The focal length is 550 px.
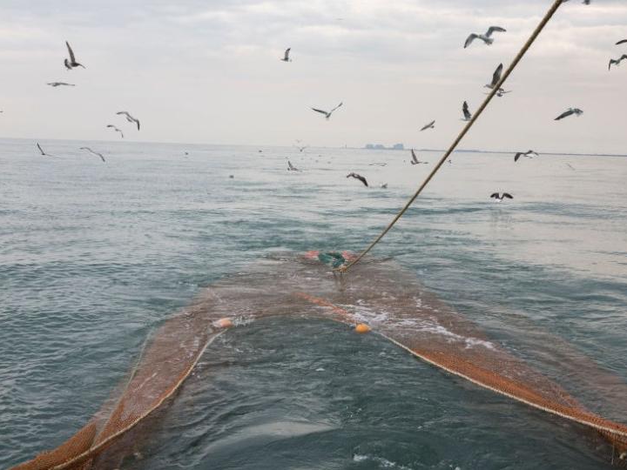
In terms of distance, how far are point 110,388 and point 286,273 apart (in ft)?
26.7

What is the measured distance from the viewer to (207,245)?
22538 millimetres

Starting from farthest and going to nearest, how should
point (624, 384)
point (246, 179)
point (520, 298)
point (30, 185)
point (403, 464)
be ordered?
point (246, 179), point (30, 185), point (520, 298), point (624, 384), point (403, 464)

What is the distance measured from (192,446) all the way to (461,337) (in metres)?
6.22

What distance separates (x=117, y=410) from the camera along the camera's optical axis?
794 cm

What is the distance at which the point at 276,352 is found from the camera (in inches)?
407

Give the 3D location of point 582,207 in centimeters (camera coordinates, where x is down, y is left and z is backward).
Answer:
(-209, -2054, -4063)

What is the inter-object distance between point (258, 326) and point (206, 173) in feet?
210

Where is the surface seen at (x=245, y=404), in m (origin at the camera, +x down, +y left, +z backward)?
(2.57, 1.03, -8.38)

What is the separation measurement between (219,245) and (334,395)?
1480 cm

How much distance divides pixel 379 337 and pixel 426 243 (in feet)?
44.2

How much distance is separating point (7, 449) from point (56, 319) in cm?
581

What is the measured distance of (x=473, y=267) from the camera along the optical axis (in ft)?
62.3

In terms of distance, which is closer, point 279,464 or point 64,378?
point 279,464

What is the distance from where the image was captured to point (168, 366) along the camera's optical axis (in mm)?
9838

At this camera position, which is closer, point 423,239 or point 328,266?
point 328,266

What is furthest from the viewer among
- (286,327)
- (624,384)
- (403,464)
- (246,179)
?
(246,179)

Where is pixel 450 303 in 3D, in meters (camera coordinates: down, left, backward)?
(1.80, -3.62, -14.23)

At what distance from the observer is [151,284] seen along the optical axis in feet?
53.8

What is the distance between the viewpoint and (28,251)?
20480mm

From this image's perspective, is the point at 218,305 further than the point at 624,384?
Yes

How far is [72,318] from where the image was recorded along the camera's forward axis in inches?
512

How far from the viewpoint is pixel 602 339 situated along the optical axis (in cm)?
1188
